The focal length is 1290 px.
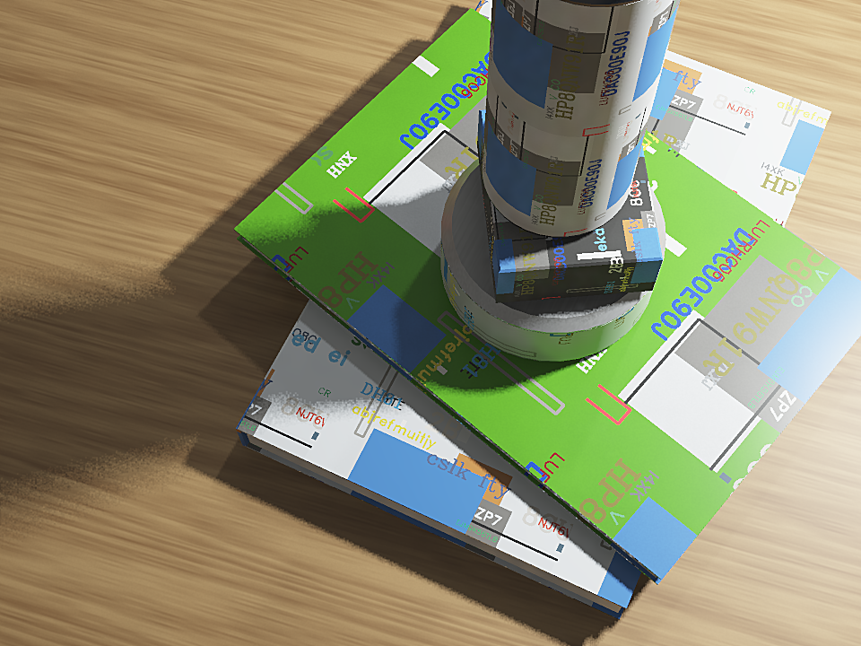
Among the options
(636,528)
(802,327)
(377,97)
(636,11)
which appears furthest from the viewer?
(377,97)

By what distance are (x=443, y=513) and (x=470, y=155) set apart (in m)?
0.152

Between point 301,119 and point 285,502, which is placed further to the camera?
point 301,119

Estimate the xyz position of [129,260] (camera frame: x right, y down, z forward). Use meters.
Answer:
(-0.129, -0.027, 0.551)

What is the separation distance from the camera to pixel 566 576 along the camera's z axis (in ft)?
1.550

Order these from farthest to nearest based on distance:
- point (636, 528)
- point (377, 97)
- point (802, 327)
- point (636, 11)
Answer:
point (377, 97) > point (802, 327) > point (636, 528) > point (636, 11)

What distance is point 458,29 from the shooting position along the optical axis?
0.565 meters

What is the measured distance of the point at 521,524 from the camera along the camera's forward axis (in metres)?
0.481

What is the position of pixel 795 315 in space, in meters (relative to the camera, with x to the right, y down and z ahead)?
(0.143, -0.003, 0.506)

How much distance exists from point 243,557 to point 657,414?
0.168m

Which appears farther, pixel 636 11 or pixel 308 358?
pixel 308 358

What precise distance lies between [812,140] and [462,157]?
5.93 inches

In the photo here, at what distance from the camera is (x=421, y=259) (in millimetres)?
517

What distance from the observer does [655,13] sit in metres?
0.344

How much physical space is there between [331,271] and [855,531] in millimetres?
229

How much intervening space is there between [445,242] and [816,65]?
0.221m

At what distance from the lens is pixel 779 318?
0.506 m

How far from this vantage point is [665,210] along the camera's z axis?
1.726 feet

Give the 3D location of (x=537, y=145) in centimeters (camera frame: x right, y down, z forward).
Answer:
(3.3, -5.5, 39.9)

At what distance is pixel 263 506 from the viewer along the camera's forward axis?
19.89 inches

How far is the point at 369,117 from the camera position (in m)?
0.546

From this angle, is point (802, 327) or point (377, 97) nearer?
point (802, 327)

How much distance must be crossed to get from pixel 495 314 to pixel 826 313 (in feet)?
0.446
